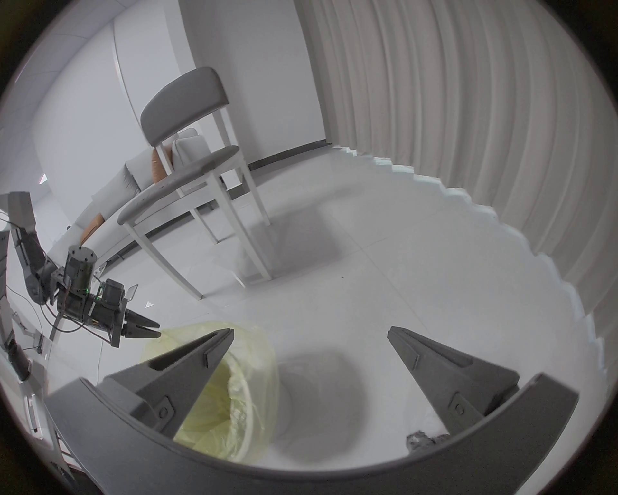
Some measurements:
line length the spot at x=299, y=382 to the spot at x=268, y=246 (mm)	567
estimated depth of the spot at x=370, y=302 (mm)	465
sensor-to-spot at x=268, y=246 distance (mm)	764
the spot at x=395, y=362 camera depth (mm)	332
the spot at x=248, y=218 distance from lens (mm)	1008
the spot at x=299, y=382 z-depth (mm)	350
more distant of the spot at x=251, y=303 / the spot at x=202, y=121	spot at x=202, y=121
